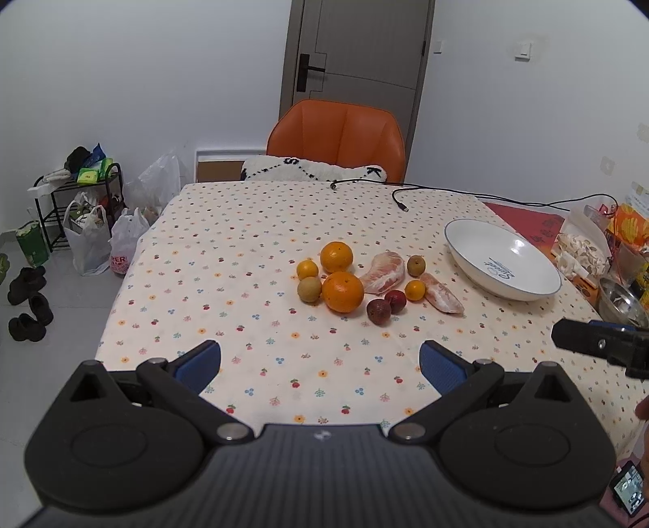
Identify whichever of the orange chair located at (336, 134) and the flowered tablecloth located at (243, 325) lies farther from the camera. the orange chair
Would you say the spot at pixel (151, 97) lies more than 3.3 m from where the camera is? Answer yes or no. no
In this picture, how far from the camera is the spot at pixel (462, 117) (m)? roughly 1.314 m
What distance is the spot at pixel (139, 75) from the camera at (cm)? roughly 121.5 cm
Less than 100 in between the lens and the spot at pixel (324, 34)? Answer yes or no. yes
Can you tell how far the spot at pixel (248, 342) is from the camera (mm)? roughly 263 mm
